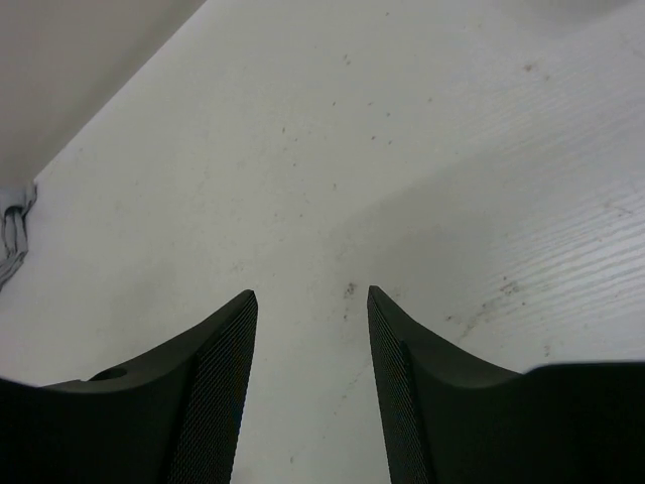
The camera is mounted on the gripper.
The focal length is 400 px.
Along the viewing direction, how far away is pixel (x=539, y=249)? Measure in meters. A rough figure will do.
0.20 m
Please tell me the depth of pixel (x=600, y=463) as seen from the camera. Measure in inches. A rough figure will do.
1 in
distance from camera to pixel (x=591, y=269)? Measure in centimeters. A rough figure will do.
19 cm
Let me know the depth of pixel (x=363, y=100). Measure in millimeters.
295 mm
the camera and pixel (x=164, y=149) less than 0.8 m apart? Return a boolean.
true
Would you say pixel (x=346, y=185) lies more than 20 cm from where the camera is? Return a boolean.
true
